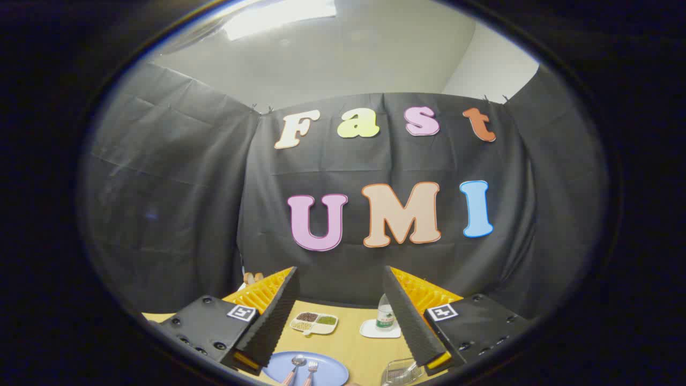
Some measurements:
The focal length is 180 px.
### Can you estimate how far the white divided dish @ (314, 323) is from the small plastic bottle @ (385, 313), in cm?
26.8 cm

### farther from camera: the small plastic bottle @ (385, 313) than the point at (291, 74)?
no

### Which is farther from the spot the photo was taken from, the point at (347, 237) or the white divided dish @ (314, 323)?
the point at (347, 237)

